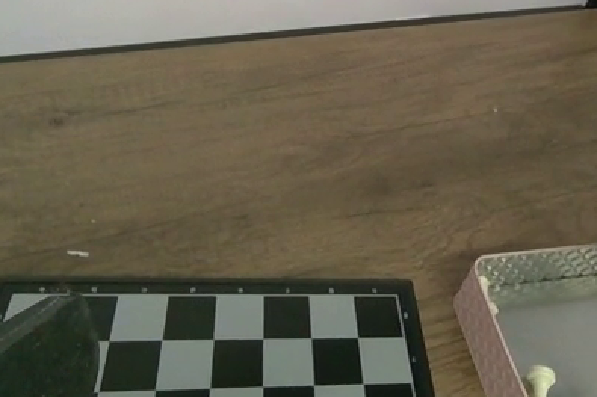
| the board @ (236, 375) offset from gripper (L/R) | left: 8.0 centimetres |
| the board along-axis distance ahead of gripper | 18.9 centimetres |
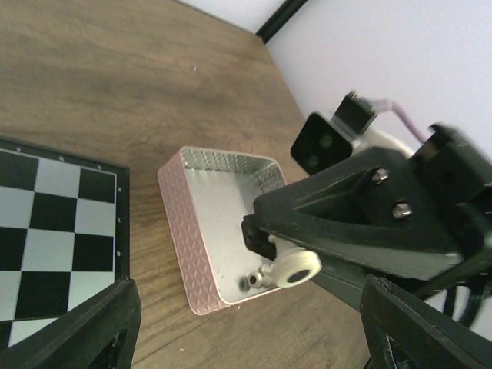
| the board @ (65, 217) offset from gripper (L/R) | left: 15.1 centimetres |
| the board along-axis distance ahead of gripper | 14.0 centimetres |
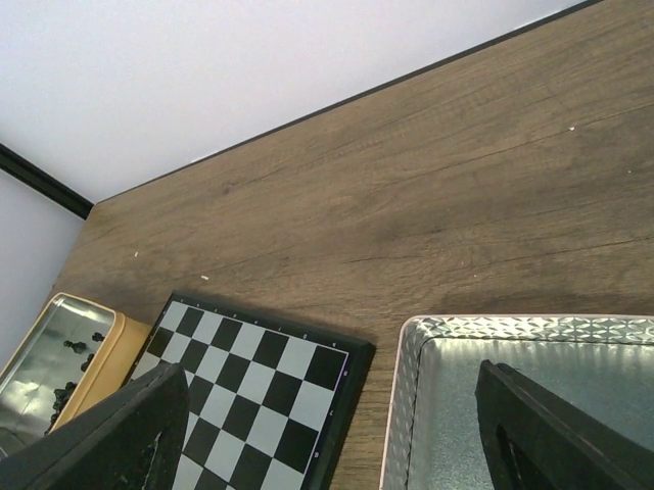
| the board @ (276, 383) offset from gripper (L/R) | left: 4.7 centimetres |
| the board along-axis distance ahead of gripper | 19.1 centimetres |
